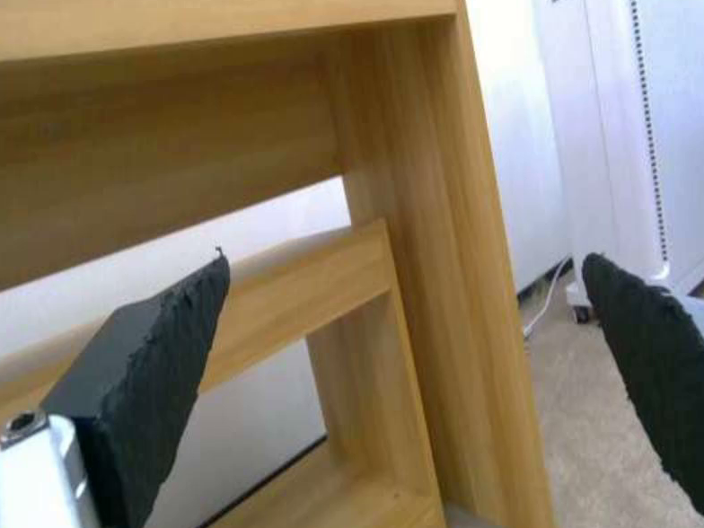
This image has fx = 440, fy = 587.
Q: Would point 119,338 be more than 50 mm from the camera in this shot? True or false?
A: True.
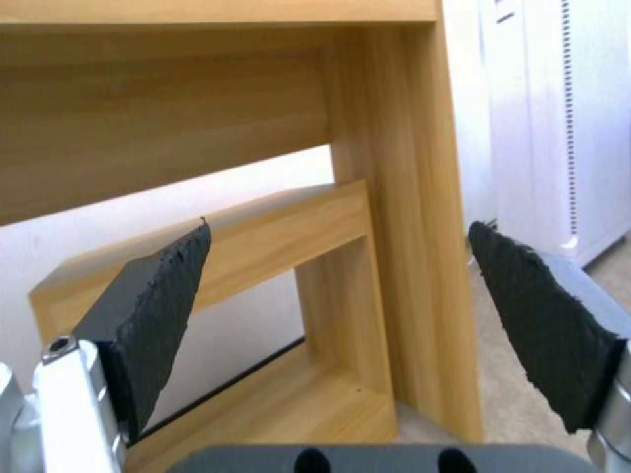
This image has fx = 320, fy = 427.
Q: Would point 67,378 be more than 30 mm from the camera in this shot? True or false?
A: True.
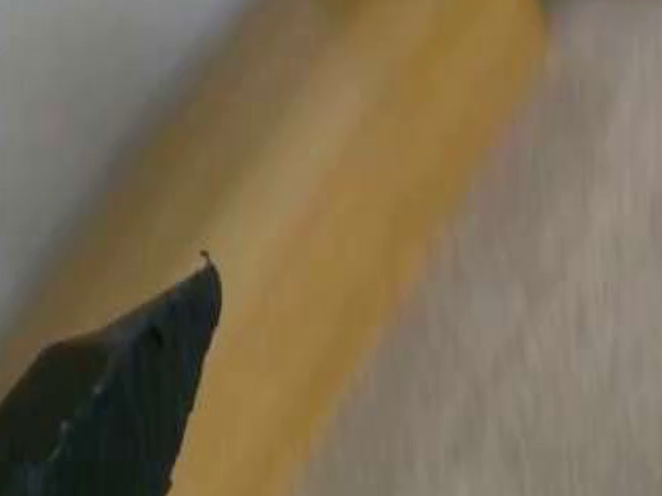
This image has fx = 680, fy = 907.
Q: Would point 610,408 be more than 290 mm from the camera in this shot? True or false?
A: True.
